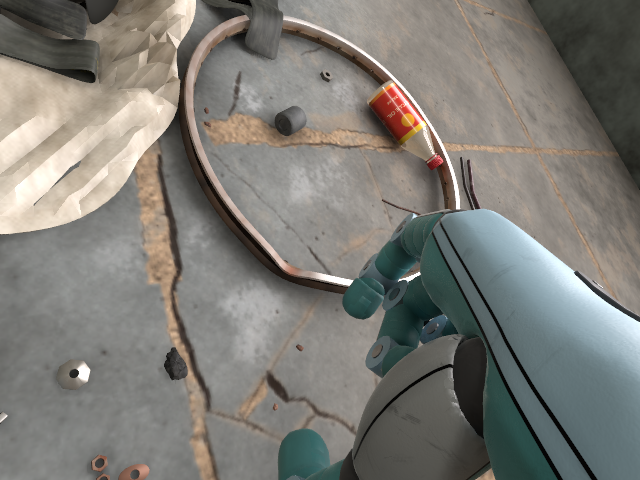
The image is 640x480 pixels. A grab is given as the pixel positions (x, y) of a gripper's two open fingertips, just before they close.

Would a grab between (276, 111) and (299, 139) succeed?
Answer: Yes

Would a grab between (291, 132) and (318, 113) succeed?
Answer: No

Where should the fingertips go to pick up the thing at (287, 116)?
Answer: [[277, 111], [299, 139]]

